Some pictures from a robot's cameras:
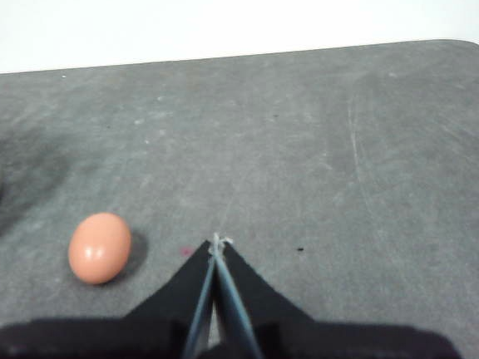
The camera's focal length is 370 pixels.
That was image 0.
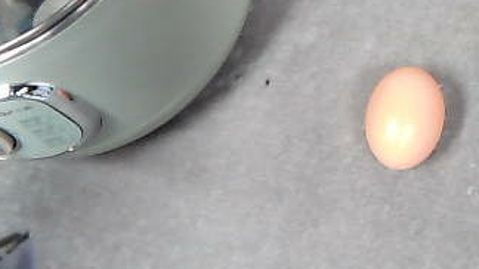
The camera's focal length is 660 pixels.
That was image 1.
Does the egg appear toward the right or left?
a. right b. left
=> a
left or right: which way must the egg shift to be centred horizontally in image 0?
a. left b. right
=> b
